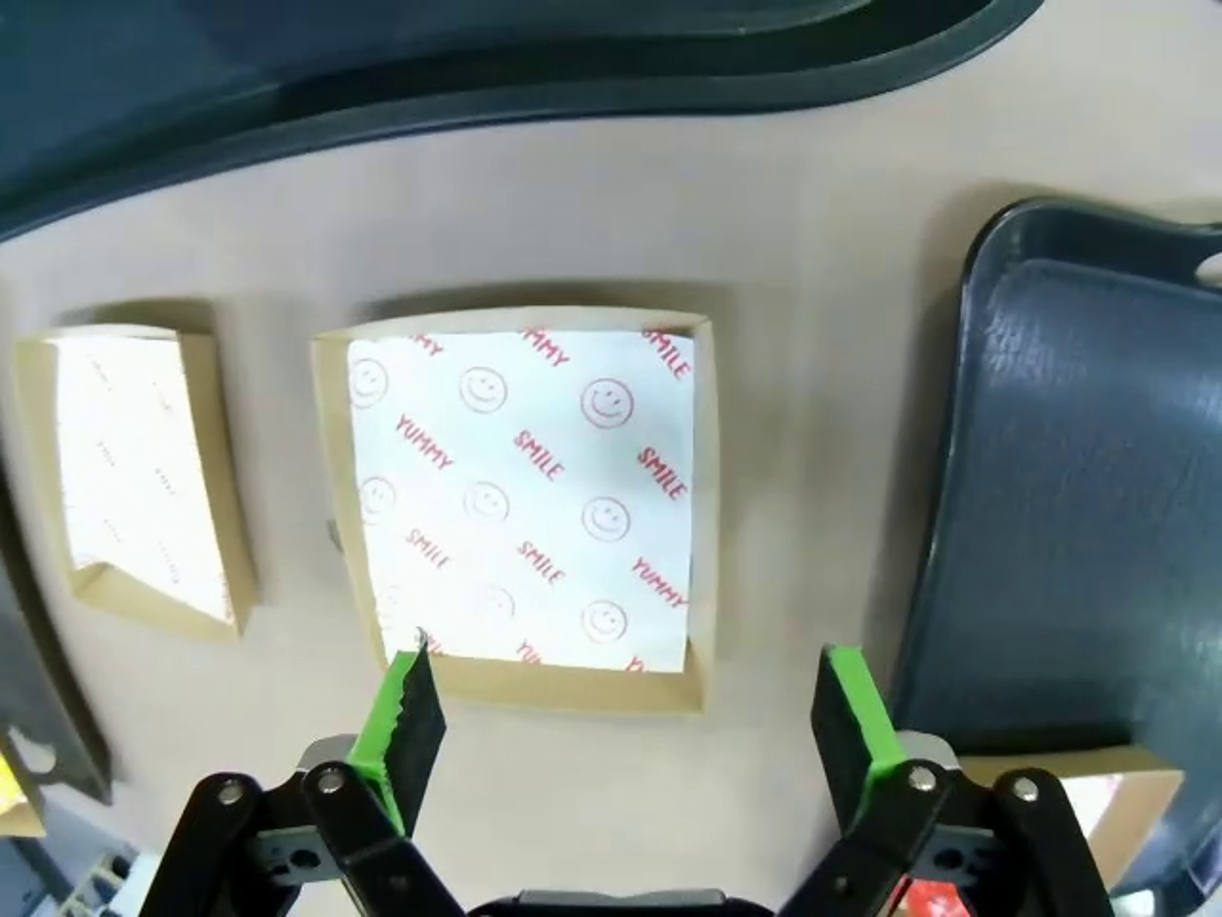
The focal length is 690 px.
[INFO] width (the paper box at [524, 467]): 0.137m
